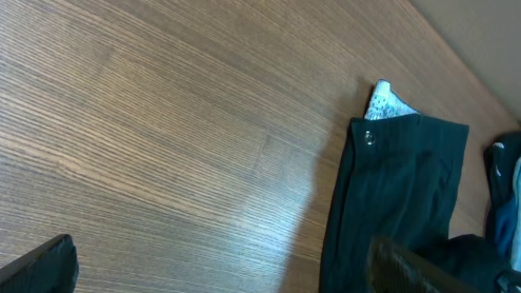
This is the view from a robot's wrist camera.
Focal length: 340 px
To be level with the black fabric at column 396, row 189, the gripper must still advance 11 in.
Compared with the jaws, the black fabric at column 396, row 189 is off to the right.
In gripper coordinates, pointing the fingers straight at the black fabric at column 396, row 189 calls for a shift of 9 in to the right and 7 in down.
